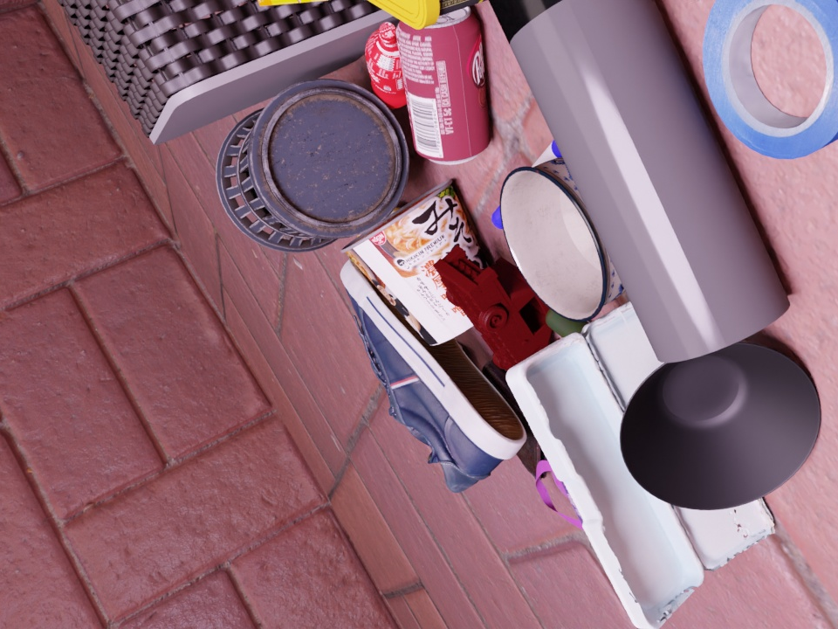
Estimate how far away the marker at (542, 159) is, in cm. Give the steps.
Edges: (557, 146), (493, 225)
Actual size across the line of sight ≈ 8.0 cm
Size in pixels = √((557 − 493)² + (225 − 146)²) = 102 px
Focal length ≈ 800 px
Depth = focal length × actual size / size in pixels = 800 × 8.0 / 102 = 62.7 cm
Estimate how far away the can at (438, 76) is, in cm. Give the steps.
Edges: (440, 15), (462, 163)
Actual size across the line of sight ≈ 11.7 cm
Size in pixels = √((462 − 440)² + (163 − 15)²) = 150 px
Depth = focal length × actual size / size in pixels = 800 × 11.7 / 150 = 62.4 cm
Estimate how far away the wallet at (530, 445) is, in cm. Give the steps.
Edges: (485, 364), (536, 475)
Actual size across the line of sight ≈ 13.2 cm
Size in pixels = √((536 − 485)² + (475 − 364)²) = 122 px
Depth = focal length × actual size / size in pixels = 800 × 13.2 / 122 = 86.6 cm
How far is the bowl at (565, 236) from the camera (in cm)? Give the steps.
Edges: (517, 167), (591, 320)
Actual size across the line of sight ≈ 11.9 cm
Size in pixels = √((591 − 517)² + (320 − 167)²) = 170 px
Depth = focal length × actual size / size in pixels = 800 × 11.9 / 170 = 56.0 cm
